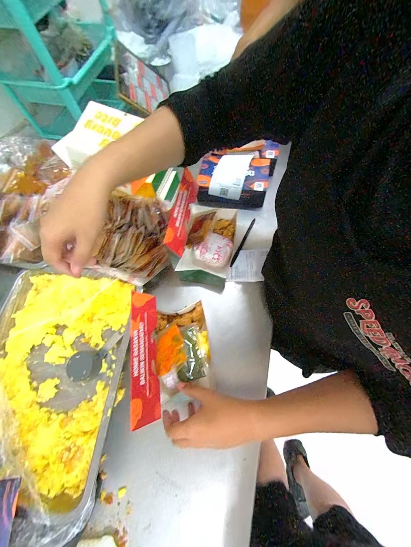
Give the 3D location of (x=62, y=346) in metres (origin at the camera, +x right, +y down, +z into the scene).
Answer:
(-0.305, 0.156, 0.437)

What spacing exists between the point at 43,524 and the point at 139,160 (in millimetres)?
532

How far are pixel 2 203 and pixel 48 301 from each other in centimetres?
31.8

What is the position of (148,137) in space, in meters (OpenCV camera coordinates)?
(-0.071, -0.169, 0.255)

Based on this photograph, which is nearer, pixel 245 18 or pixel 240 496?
pixel 240 496

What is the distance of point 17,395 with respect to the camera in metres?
0.40

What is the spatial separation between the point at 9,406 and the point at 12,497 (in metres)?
0.14

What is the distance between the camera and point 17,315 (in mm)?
445

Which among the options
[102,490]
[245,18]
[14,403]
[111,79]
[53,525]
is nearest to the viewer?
[53,525]

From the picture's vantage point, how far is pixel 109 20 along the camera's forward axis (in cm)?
56.6

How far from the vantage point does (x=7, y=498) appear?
29.3 cm

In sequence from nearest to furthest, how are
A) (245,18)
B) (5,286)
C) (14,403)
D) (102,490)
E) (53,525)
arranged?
(53,525)
(102,490)
(14,403)
(5,286)
(245,18)

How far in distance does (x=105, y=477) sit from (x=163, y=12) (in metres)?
1.34

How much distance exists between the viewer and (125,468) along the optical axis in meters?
0.36

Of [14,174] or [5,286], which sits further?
[14,174]

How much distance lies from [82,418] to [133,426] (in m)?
0.20

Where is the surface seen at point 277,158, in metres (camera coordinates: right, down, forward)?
(0.187, -0.299, 0.532)

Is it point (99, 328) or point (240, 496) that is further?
point (99, 328)

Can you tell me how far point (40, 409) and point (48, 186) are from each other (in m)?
0.59

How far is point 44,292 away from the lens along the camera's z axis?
0.45 metres

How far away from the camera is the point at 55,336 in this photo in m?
0.45

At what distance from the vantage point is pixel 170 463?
36.1 cm

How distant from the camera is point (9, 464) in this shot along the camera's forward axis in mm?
336
